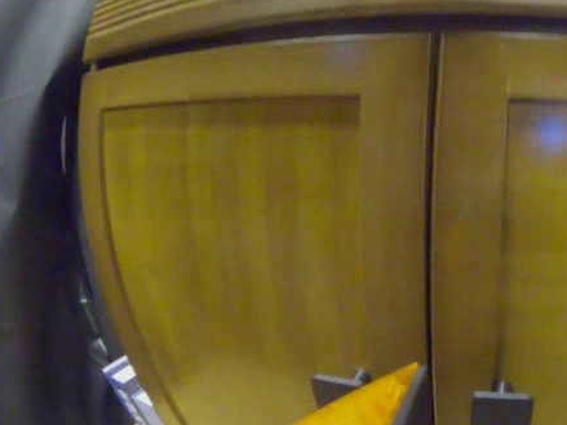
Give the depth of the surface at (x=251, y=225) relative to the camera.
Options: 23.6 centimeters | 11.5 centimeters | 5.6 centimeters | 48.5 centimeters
23.6 centimeters
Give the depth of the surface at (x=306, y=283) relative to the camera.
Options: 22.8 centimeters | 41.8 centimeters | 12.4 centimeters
22.8 centimeters
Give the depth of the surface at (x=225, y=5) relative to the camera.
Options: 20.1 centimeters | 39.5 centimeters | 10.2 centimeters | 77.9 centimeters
20.1 centimeters
